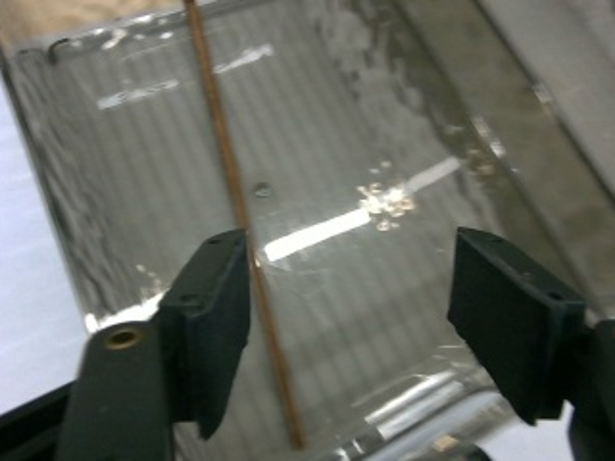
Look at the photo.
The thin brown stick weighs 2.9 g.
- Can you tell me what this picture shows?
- A black two-fingered gripper is held over a clear, ridged plastic container with a thin brown stick lying in it, and light is glaring off the shiny plastic.
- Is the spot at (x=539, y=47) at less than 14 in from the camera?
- yep
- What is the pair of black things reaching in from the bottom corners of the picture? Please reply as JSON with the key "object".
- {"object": "gripper fingers"}
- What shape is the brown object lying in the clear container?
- Long, thin and straight
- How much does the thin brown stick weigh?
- The thin brown stick weighs 2.9 g.
